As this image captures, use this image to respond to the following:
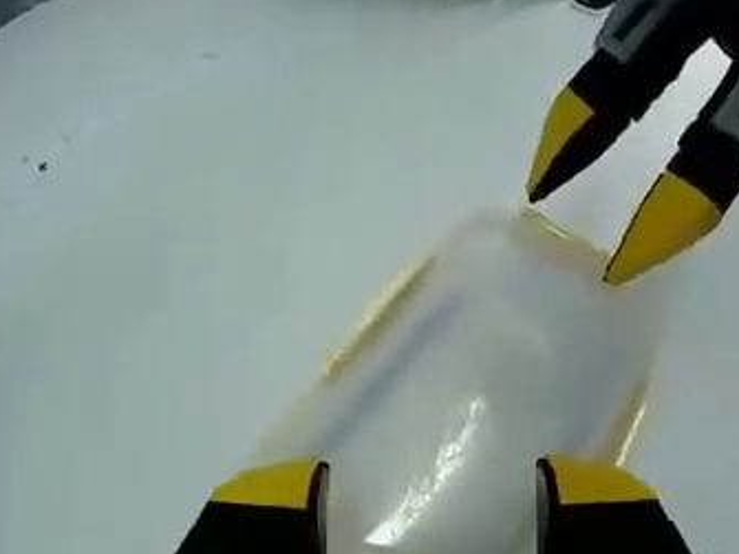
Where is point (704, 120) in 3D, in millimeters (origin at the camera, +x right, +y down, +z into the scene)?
(116, -54, 126)

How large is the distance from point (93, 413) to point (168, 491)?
0.066 metres

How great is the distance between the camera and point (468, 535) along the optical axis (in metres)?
0.197

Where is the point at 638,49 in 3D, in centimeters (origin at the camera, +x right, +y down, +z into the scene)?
(10.7, -9.3, 15.1)

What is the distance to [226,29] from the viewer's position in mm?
482

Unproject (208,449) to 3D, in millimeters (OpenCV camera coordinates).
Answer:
(-86, 89, 222)

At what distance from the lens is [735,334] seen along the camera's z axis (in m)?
0.250

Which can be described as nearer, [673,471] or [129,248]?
[673,471]

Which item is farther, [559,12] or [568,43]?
[559,12]

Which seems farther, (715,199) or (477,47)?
(477,47)

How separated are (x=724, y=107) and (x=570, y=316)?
6.62 inches

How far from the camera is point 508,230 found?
0.303 meters

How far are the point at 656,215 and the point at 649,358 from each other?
0.469ft

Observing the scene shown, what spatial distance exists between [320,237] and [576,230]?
17.7cm

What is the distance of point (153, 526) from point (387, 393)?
0.147 meters

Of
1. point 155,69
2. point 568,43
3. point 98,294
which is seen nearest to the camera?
point 98,294

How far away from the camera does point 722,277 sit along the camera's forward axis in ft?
0.914

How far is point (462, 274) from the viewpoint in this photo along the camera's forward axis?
28.3 cm

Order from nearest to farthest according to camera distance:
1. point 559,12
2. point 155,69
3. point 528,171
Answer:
point 528,171, point 155,69, point 559,12

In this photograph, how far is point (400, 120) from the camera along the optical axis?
37.2cm

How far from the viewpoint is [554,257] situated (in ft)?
0.955

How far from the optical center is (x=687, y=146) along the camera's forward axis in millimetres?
132

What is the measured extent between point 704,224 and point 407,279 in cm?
17.8
